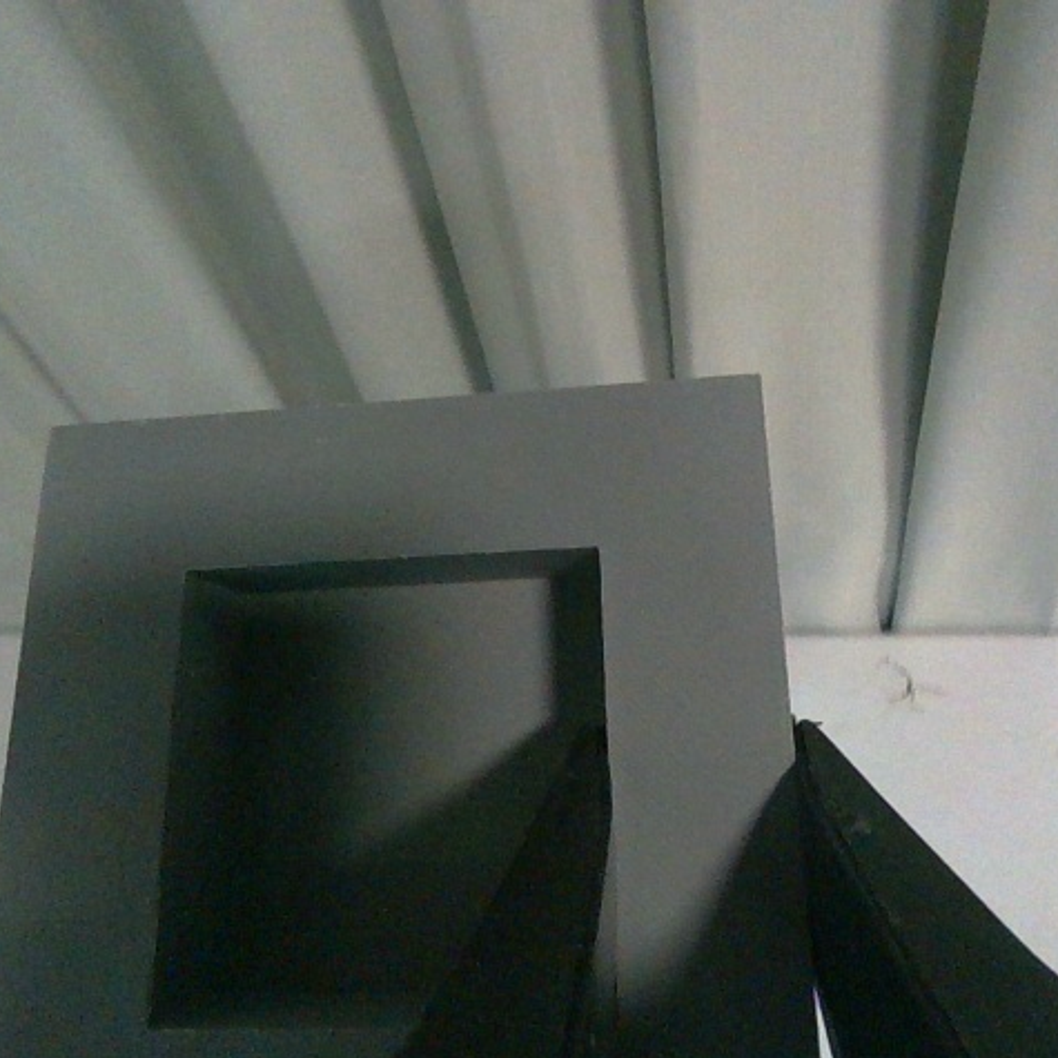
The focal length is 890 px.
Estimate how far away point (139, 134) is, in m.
0.379
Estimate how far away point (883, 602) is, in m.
0.514
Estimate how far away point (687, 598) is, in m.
0.096
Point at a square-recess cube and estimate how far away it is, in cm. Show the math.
Location: (399, 756)
Edges: (15, 725), (790, 722)
Size in the image = √((790 − 15)² + (725 − 722)²) = 775 px
Actual size ≈ 8.5 cm
Depth = focal length × actual size ÷ size in the image = 890 × 8.5 ÷ 775 = 9.8 cm
